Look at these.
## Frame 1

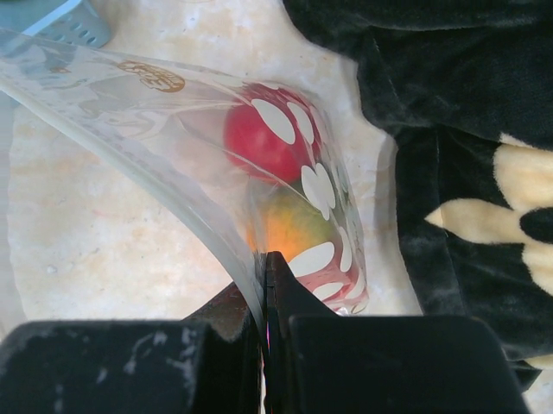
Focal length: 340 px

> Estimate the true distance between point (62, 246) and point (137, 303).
8.5 centimeters
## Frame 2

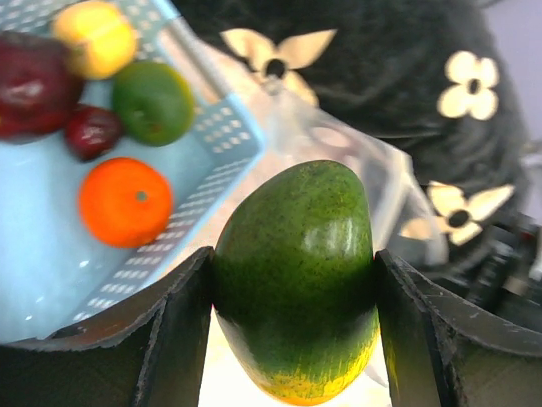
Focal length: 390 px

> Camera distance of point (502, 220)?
24.0 centimeters
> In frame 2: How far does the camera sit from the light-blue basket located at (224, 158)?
42.9 centimeters
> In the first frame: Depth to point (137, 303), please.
32.4 centimeters
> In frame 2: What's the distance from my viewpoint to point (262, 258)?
11.8 centimeters
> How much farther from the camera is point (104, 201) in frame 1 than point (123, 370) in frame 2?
23.7 centimeters
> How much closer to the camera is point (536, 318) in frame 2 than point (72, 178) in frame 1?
8.7 centimeters
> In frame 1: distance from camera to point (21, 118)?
28.9 centimeters
